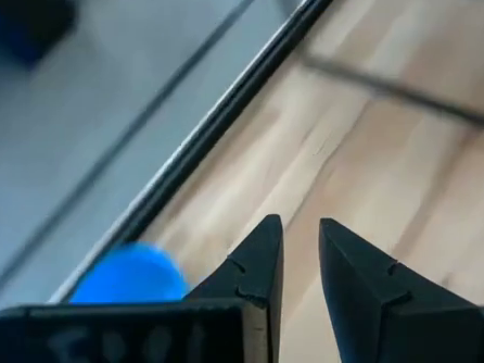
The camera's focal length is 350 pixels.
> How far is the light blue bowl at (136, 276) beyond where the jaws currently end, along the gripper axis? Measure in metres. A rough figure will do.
Still 0.19 metres.
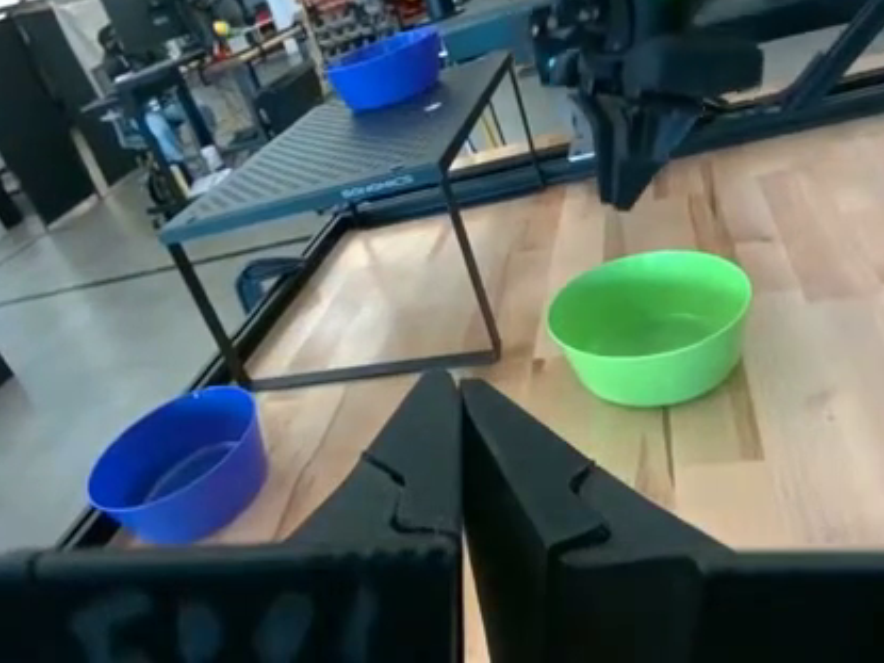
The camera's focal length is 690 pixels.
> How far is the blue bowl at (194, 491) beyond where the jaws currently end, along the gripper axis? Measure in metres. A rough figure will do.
Still 0.24 metres.
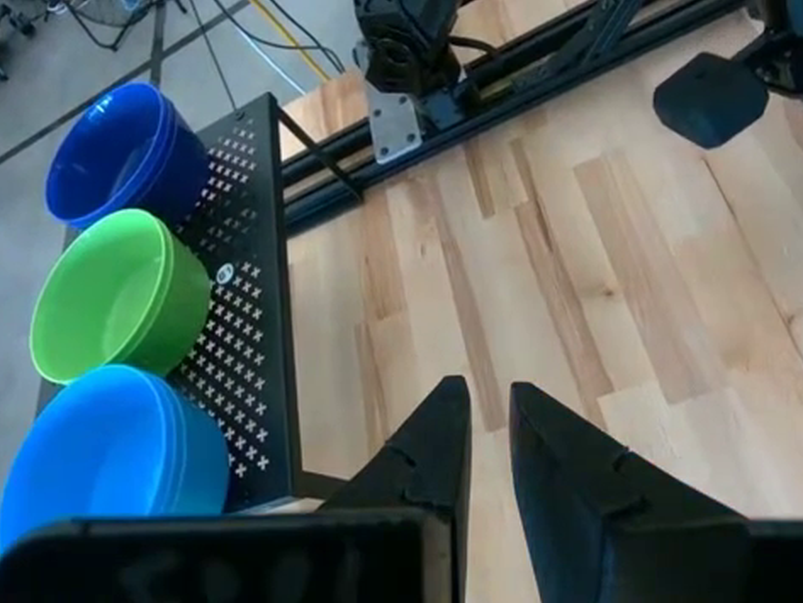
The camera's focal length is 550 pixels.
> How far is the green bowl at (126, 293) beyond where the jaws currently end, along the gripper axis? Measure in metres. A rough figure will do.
Still 0.29 metres.
